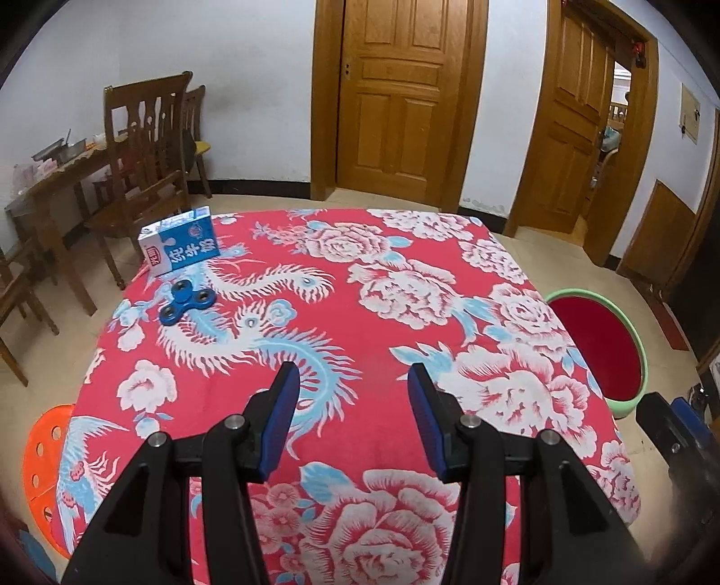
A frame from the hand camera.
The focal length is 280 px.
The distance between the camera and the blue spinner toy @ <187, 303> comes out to 26.8 centimetres.
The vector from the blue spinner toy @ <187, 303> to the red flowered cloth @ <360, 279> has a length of 20.3 centimetres.
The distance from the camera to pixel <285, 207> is 173.4 centimetres.
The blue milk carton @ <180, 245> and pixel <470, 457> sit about 38.1 centimetres from each other.
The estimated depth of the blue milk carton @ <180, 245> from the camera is 31.1 centimetres.
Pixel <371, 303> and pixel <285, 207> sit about 163.5 centimetres from each other.
